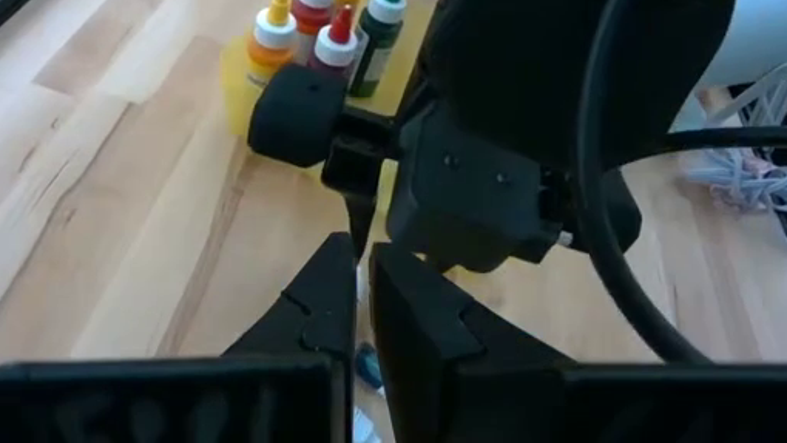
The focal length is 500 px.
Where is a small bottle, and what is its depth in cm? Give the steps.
Location: (275, 31)
Opposite edges: (252, 36), (295, 36)
Span in pixels = 295 - 252 = 43 px
Real span ≈ 2.9 cm
Depth = focal length · real span / span in pixels = 500 · 2.9 / 43 = 33.7 cm
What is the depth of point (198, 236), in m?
0.338
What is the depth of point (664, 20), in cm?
11.0
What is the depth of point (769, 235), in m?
0.459
